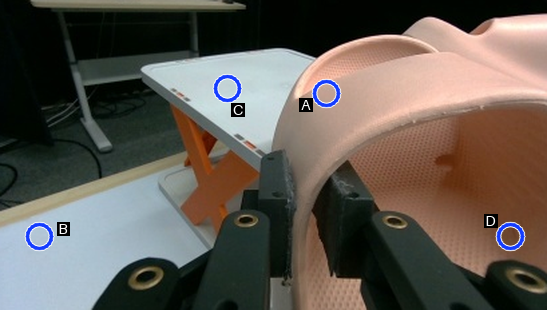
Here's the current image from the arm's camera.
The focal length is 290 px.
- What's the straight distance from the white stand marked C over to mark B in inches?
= 10.9
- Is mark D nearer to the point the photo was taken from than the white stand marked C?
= yep
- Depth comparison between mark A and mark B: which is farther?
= mark B
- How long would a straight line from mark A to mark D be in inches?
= 4.5
